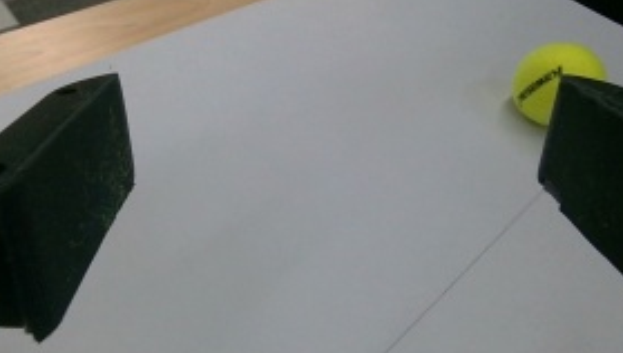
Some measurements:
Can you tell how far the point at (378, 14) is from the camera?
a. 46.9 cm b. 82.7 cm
a
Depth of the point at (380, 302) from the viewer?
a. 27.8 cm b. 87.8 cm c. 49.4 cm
a
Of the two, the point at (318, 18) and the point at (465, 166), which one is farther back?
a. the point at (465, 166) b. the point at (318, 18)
b
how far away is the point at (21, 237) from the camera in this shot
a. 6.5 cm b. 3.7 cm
a
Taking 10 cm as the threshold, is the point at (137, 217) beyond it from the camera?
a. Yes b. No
a
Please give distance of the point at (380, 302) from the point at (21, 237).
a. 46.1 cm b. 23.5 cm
b
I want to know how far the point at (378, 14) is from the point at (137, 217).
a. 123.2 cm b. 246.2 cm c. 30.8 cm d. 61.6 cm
c
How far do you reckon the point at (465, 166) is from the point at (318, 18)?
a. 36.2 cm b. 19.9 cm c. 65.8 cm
b
